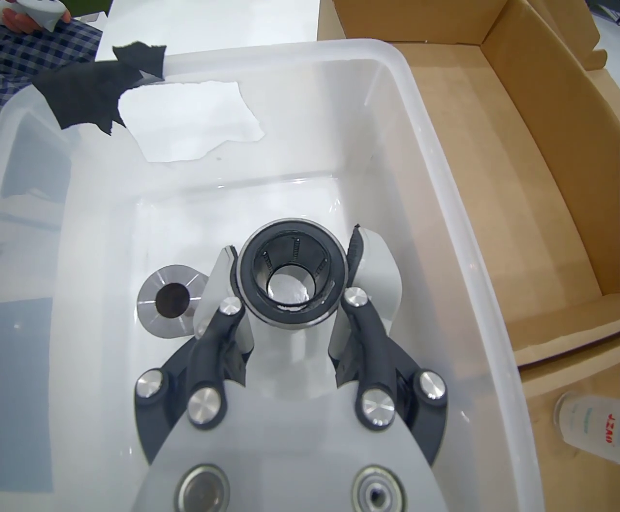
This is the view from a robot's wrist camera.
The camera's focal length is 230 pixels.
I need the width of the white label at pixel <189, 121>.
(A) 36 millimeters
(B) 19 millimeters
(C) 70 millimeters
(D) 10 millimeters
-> C
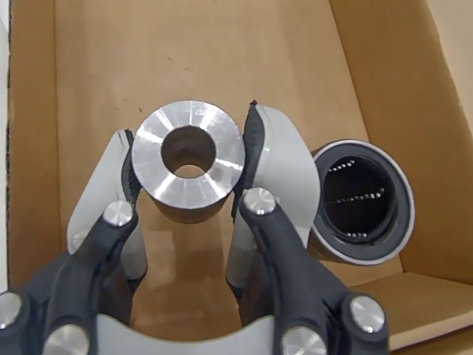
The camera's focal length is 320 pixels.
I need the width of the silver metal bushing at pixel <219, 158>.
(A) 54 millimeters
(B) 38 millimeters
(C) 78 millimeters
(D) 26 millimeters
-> B
